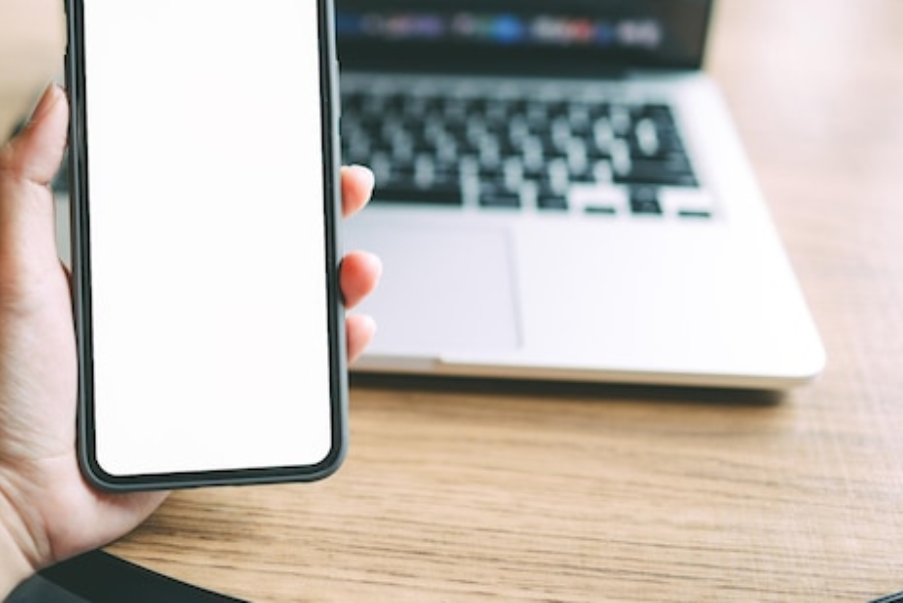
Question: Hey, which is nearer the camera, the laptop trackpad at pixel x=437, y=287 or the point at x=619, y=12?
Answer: The laptop trackpad at pixel x=437, y=287

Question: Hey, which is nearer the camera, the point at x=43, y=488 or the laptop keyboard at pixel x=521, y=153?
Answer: The point at x=43, y=488

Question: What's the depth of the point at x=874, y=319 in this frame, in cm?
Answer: About 63.0 cm

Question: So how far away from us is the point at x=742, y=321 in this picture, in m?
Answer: About 0.598 m

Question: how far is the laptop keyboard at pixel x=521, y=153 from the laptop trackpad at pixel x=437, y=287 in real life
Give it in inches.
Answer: About 4.1 in

